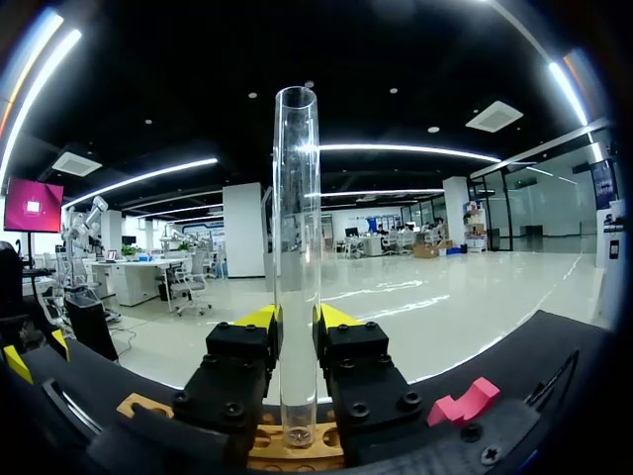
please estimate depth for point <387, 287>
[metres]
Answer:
3.2 meters
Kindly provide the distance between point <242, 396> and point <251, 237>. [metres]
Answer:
5.0 meters
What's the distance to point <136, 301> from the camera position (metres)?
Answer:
2.5 meters
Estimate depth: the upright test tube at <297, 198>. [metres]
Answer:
0.1 meters
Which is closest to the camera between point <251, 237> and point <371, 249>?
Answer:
point <251, 237>
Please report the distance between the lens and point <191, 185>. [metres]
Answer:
4.8 meters
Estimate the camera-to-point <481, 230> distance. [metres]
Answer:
4.1 meters
